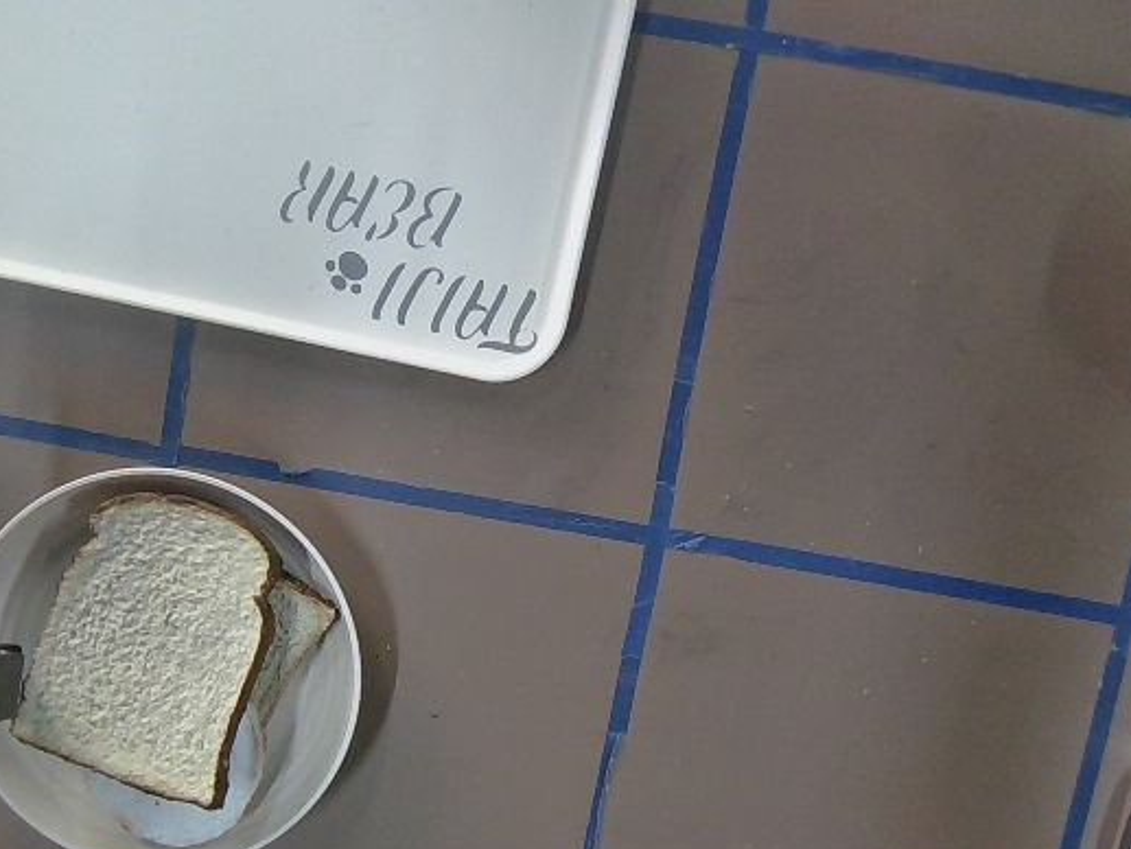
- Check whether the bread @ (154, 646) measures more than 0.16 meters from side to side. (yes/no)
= no
